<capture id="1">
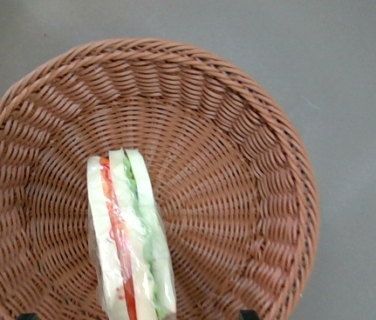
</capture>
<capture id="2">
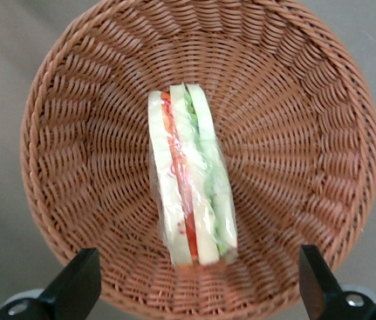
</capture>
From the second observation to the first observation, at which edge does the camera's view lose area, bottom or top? bottom
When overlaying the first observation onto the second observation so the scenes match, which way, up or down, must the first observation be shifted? up
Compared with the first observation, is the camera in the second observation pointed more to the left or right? left
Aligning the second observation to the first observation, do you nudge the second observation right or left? left
